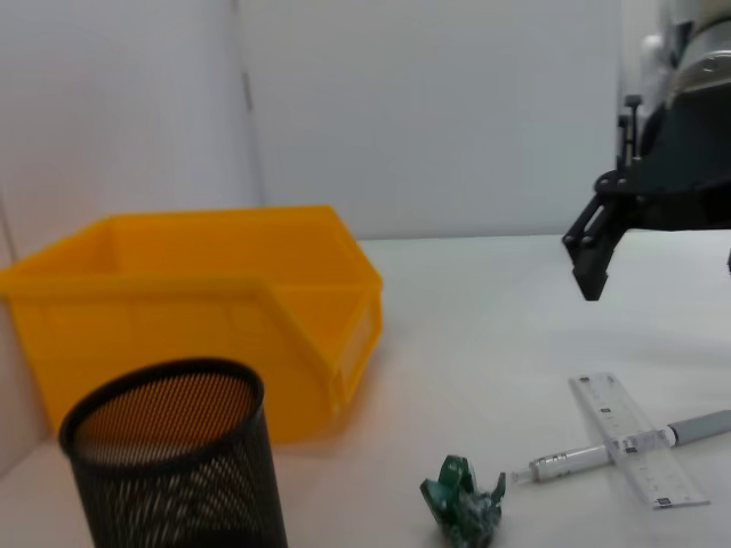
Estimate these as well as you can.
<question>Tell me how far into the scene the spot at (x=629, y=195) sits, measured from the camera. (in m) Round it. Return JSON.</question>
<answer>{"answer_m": 0.33}</answer>
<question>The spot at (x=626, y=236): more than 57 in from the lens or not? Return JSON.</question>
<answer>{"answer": false}</answer>
